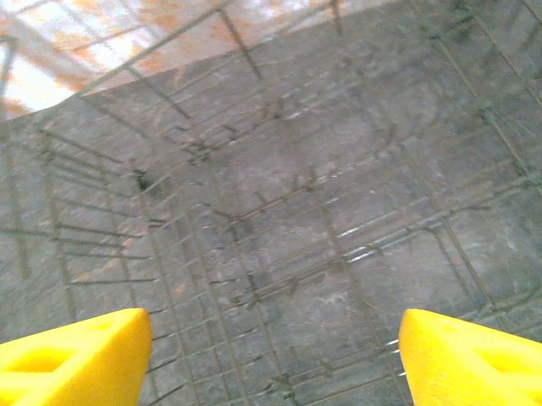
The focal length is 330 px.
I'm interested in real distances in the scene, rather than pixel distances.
1. Can you measure the spot at [218, 348] to the spot at [445, 162]?
around 13.7 inches
2. Quick one: the spot at [521, 58] or the spot at [107, 114], which is farther out from the camera?
the spot at [107, 114]
3. Along the viewing direction, how far away is the spot at [249, 196]?
around 17.2 inches
4. What's the range from the camera to the spot at [218, 348]?
around 16.0 inches
